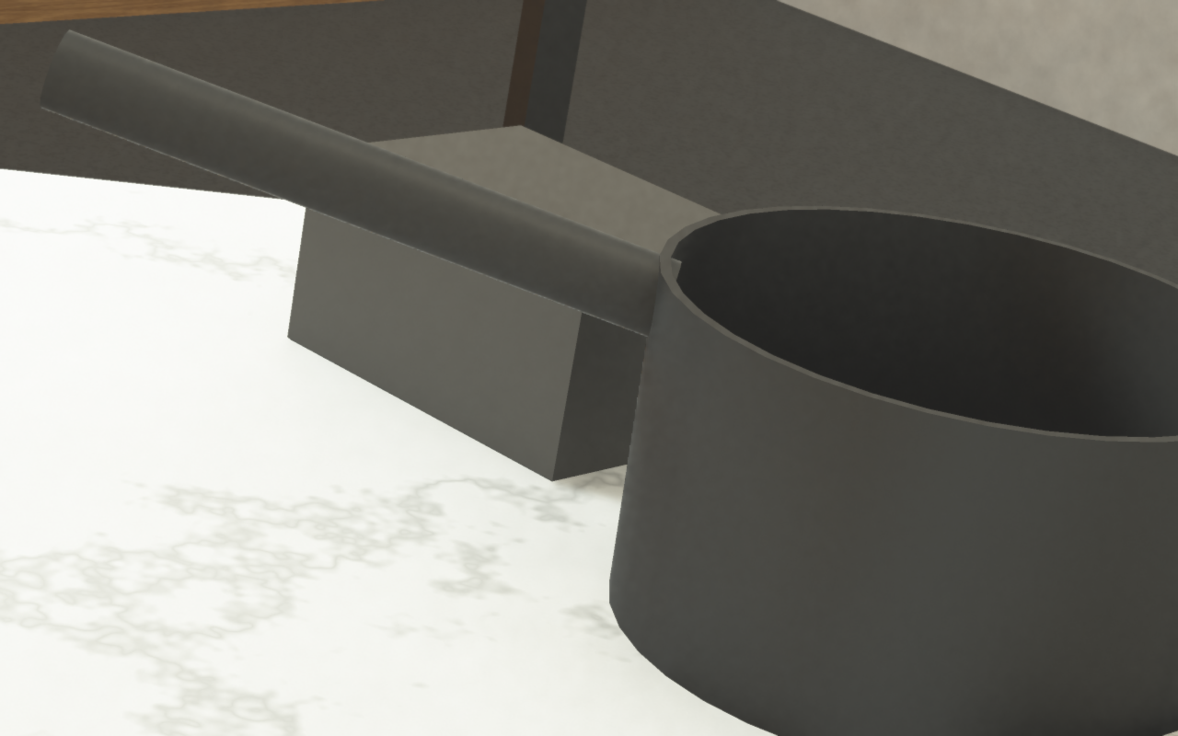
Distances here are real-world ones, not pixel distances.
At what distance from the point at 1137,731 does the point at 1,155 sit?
2.534m

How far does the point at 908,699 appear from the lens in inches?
30.40

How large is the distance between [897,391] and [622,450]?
8.5cm

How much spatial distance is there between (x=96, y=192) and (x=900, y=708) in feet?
1.430

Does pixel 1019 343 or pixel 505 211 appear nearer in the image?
pixel 505 211

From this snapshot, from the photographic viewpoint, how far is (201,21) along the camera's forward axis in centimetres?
381.8

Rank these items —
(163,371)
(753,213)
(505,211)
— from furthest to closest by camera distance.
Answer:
(163,371), (753,213), (505,211)

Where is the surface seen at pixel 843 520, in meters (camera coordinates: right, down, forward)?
(0.062, 0.037, 0.762)

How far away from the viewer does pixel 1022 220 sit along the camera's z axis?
3599 mm

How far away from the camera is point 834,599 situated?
0.769m

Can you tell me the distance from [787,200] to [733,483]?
2.754 meters

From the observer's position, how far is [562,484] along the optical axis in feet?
3.015

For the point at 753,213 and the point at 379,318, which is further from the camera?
the point at 379,318

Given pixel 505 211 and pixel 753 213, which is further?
pixel 753 213

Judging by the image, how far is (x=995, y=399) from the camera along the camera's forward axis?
0.914 metres

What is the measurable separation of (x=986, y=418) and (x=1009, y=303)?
0.117 feet

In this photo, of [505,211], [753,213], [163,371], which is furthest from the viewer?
[163,371]

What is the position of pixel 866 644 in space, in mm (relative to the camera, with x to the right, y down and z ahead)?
(68, 68, 770)

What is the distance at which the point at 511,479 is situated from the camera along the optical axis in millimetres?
916

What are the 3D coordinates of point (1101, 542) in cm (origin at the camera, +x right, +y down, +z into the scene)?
(12.4, 4.2, 76.0)

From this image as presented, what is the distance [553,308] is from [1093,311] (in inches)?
6.11

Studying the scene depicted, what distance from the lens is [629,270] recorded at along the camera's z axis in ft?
2.690

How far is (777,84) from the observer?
4.000 m
